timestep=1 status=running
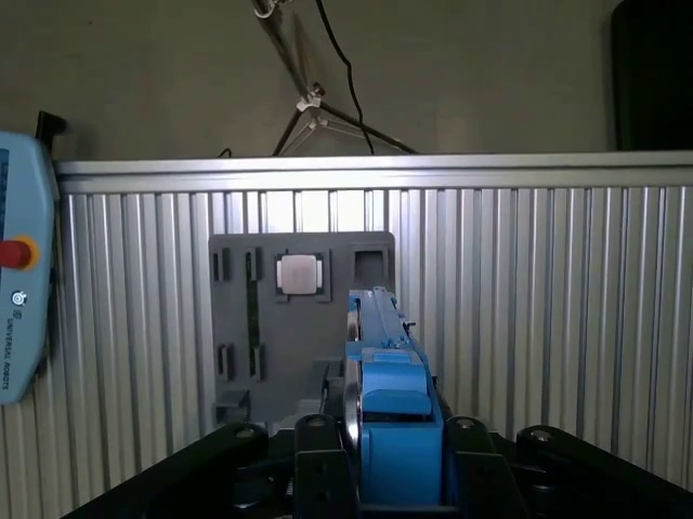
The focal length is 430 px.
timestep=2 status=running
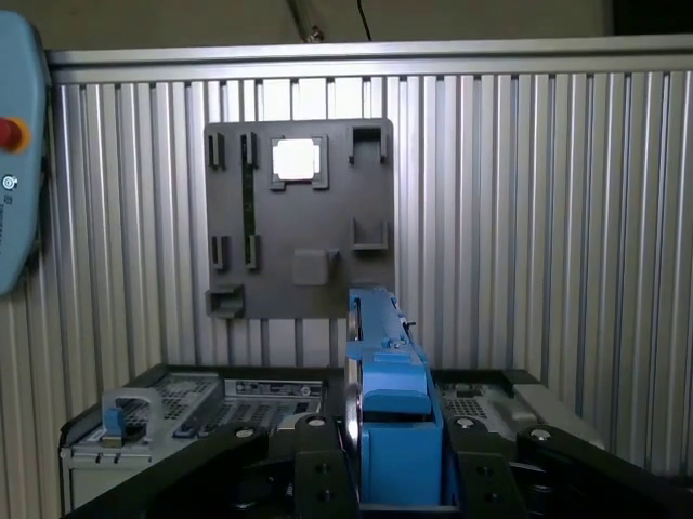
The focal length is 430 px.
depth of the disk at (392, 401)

11.7 centimeters

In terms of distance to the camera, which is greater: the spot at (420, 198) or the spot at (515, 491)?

The spot at (420, 198)

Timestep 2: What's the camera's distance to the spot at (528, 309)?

47.1 centimeters

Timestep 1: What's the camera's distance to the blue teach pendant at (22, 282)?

44.9 centimeters

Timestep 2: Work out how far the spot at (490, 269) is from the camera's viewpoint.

47.0 centimeters

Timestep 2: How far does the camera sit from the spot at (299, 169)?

45.1 centimeters

